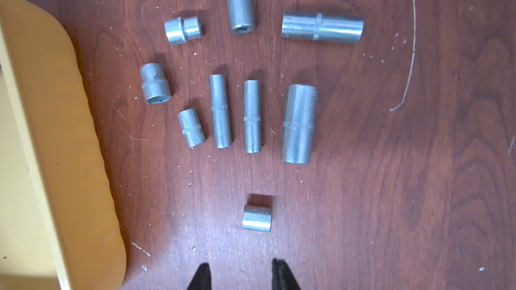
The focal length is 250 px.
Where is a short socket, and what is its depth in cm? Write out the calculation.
Location: (155, 85)
Opposite edges: (141, 85), (167, 80)
Span in pixels = √((167 − 141)² + (85 − 80)²) = 26 px
Real span ≈ 1.7 cm
Distance = focal length × real span ÷ span in pixels = 250 × 1.7 ÷ 26 = 16.3 cm
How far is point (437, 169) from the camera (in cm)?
15.7
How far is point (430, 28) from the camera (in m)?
0.15
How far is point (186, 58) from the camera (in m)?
0.18
